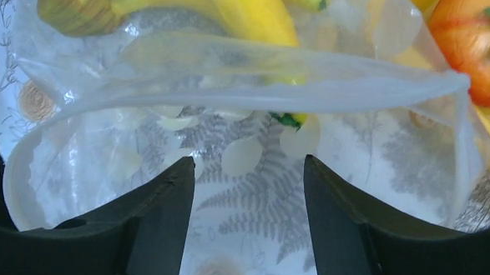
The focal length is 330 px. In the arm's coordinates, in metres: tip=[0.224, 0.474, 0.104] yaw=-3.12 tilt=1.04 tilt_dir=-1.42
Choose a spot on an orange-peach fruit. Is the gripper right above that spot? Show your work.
Orange-peach fruit: pixel (477, 36)
Going straight down, the gripper lands at: (275, 168)
Gap right in the image: about 0.105 m
Gap up in the image: about 0.061 m
Image right, in the arm's axes = (cos(yaw), sin(yaw)) = (cos(-3.12), sin(-3.12)) = (-1.000, -0.022)
Image up, in the arm's axes = (-sin(yaw), cos(yaw)) = (0.022, -1.000)
Move = gap right * image right + gap up * image up = 0.105 * (-1.000, -0.022) + 0.061 * (0.022, -1.000) = (-0.104, -0.063) m
New position = tip + move = (0.224, 0.474) + (-0.104, -0.063) = (0.120, 0.411) m
Distance to move = sqrt((-0.104)^2 + (-0.063)^2) = 0.122 m
Lined up (within 0.02 m)? 0.122 >= 0.02, so no
